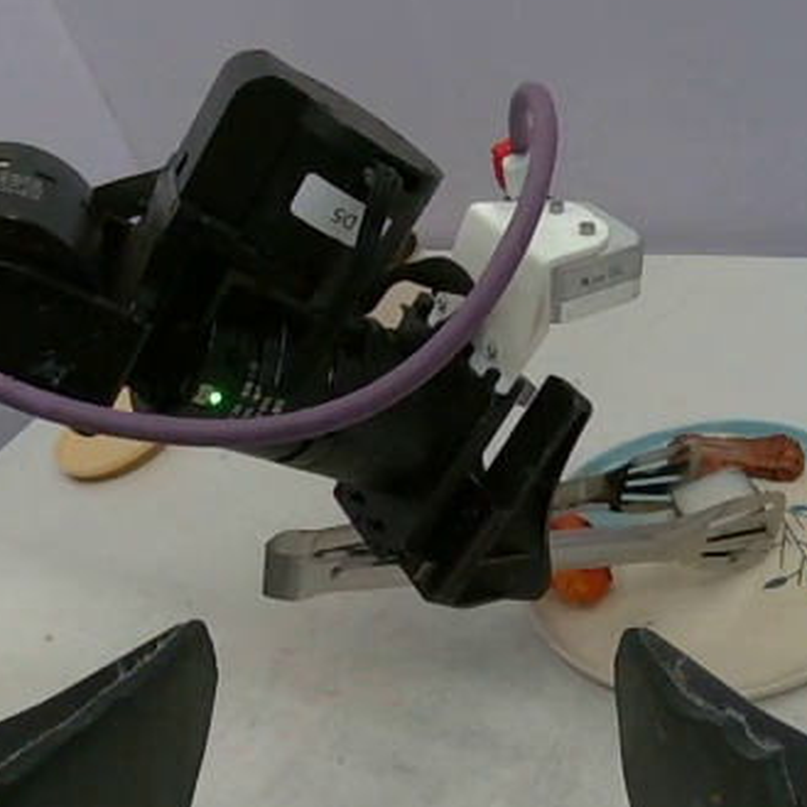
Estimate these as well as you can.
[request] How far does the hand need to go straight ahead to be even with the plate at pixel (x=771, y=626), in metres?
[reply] Close to 0.193 m.
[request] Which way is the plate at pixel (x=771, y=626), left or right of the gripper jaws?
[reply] Easy: right.
